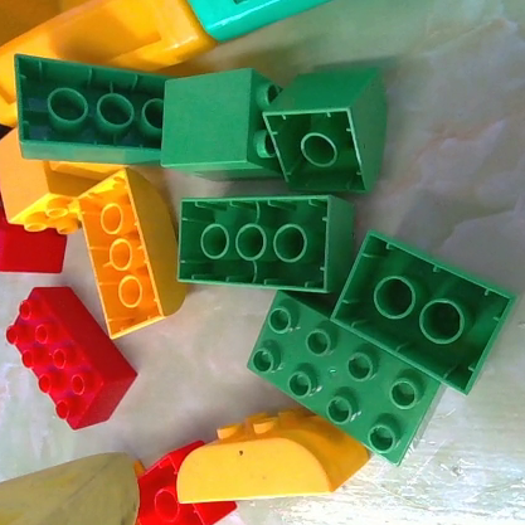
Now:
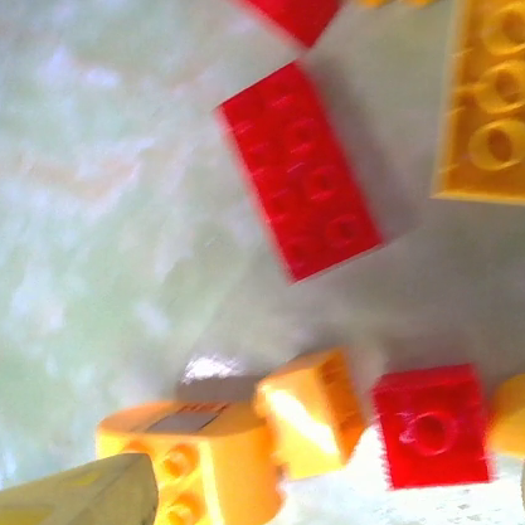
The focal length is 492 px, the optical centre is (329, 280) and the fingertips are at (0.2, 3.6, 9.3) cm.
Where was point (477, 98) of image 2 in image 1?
[112, 267]
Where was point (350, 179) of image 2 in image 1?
[75, 347]
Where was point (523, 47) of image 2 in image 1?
[117, 229]
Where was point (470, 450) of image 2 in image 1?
[188, 509]
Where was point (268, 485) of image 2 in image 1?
out of view
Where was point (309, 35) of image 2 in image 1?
[49, 266]
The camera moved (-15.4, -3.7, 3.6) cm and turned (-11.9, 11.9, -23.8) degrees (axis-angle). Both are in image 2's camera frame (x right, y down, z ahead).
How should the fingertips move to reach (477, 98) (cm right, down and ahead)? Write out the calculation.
Match in image 1: (112, 267)
Lens distortion: small
Without the rotation = (112, 267) rotated by (11.9, -11.9, 23.8) degrees = (15, 30)
Shift in x = 15 − 477 = -462 px
Pixels from centre = 15 − 329 = -314 px
Depth = (focal length × move right − pixels from centre × move ahead) / shift = (492 × (-15.4) − (-314) × 3.6) / (-462) = (-7576.8 − (-1130.4)) / (-462) = -6446.4 / (-462) = 14.0 cm
Right of the camera = (x − centre x) × depth / focal length = (477 − 329) × 14.0 / 492 = 4.2 cm
Down from the camera = (y − centre y) × depth / focal length = (98 − 280) × 14.0 / 492 = -5.2 cm
From the fingertips = (right, down, depth) − fingertips = (4.2, -5.2, 14.0) − (0.2, 3.6, 9.3) = (4.0, -8.8, 4.7) cm
Between the fingers? no
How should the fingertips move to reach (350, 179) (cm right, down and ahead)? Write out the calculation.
Match in image 1: (75, 347)
Lens distortion: small
Without the rotation = (75, 347) rotated by (11.9, -11.9, 23.8) degrees = (-60, 99)
Shift in x = -60 − 350 = -410 px
Pixels from centre = -60 − 329 = -389 px
Depth = (focal length × move right − pixels from centre × move ahead) / shift = (492 × (-15.4) − (-389) × 3.6) / (-410) = (-7576.8 − (-1400.4)) / (-410) = -6176.4 / (-410) = 15.1 cm
Right of the camera = (x − centre x) × depth / focal length = (350 − 329) × 15.1 / 492 = 0.6 cm
Down from the camera = (y − centre y) × depth / focal length = (179 − 280) × 15.1 / 492 = -3.1 cm
From the fingertips = (right, down, depth) − fingertips = (0.6, -3.1, 15.1) − (0.2, 3.6, 9.3) = (0.4, -6.7, 5.8) cm
Between the fingers? no
